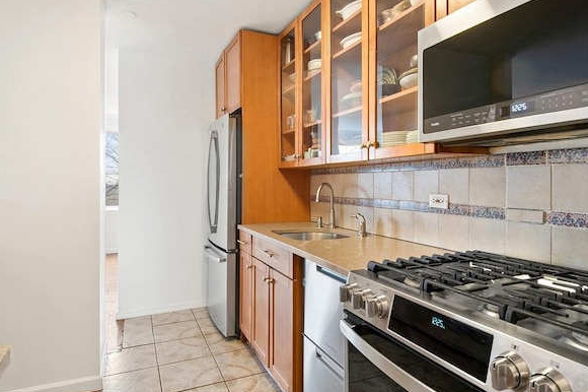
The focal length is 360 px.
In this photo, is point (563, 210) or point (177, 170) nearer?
point (563, 210)

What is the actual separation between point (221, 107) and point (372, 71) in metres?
1.89

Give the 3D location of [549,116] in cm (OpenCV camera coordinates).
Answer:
(68, -21, 94)

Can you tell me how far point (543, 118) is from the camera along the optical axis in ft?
3.13

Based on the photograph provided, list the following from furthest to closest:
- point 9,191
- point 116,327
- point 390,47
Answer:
1. point 116,327
2. point 9,191
3. point 390,47

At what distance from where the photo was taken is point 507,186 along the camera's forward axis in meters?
1.44

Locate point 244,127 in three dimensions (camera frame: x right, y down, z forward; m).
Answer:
(-0.37, -0.52, 2.75)

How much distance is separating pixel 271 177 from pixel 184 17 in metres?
1.32

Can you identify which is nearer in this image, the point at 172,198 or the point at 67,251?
the point at 67,251

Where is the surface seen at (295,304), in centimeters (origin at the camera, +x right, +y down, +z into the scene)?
(1, 54, 184)

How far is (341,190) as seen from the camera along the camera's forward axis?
2576 mm

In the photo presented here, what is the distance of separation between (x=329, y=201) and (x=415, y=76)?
1.36m

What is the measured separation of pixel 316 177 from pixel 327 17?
1.20 metres

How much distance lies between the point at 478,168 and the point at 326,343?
1.00m

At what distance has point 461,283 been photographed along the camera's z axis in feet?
3.34

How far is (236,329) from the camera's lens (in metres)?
2.82

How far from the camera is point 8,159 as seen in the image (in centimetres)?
199

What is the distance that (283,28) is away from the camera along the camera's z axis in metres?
2.77

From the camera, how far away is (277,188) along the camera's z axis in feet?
9.47

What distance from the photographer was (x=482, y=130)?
1127 mm

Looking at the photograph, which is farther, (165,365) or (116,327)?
(116,327)

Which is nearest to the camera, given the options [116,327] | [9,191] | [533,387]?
[533,387]

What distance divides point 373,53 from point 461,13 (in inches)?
23.2
